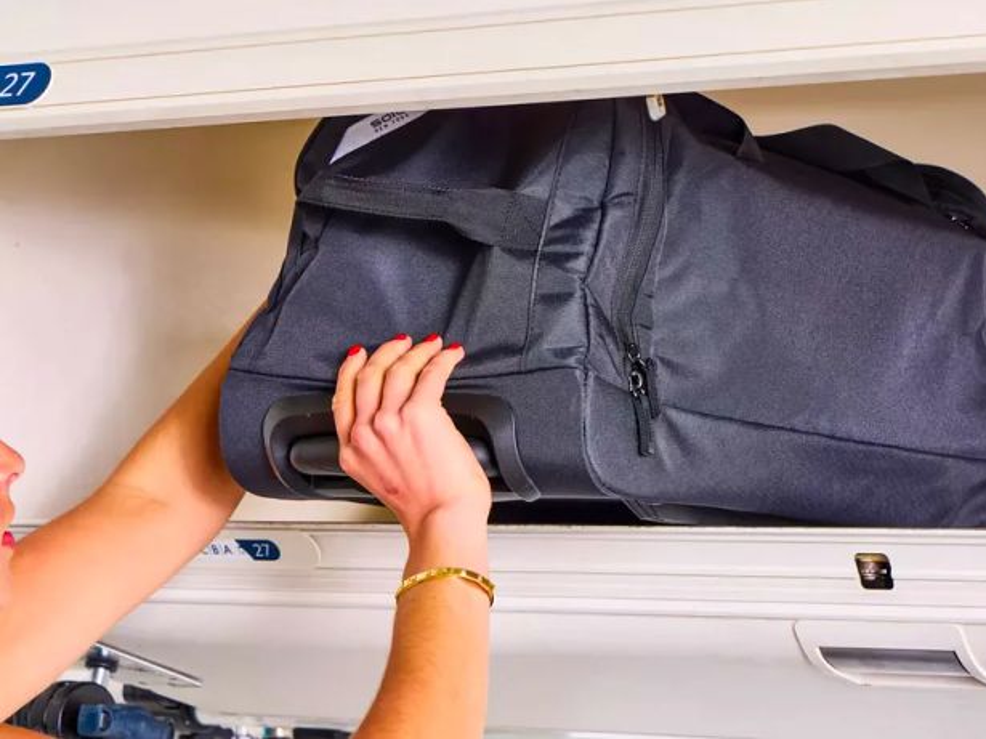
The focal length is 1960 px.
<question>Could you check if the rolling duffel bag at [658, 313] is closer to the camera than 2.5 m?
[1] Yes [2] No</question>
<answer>[1] Yes</answer>
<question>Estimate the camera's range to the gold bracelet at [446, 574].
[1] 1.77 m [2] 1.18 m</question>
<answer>[2] 1.18 m</answer>
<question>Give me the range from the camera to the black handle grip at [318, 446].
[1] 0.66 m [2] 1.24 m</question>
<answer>[2] 1.24 m</answer>
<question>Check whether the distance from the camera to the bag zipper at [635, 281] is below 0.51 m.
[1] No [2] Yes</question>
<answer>[1] No</answer>
